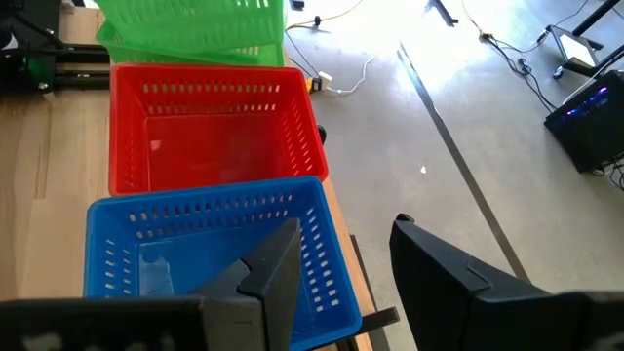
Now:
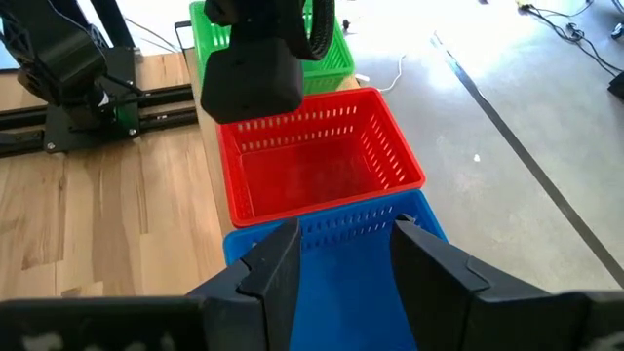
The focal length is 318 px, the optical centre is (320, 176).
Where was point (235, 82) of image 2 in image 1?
moved
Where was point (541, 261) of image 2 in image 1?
hidden
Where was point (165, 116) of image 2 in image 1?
[87, 75]
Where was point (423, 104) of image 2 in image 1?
[381, 112]
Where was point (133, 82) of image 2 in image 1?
[54, 32]
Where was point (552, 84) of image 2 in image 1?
[499, 111]
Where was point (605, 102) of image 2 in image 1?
[541, 135]
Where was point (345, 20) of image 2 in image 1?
[317, 17]
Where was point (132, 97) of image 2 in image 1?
[49, 49]
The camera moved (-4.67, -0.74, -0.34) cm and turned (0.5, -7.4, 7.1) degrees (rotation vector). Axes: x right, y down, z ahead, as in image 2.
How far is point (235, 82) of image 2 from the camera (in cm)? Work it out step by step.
Match in image 1: it moved, so can't triangulate
Depth by eye ≈ 18.3 cm
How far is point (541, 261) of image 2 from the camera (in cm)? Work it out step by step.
Match in image 1: hidden, so can't triangulate
Depth by eye ≈ 142.9 cm
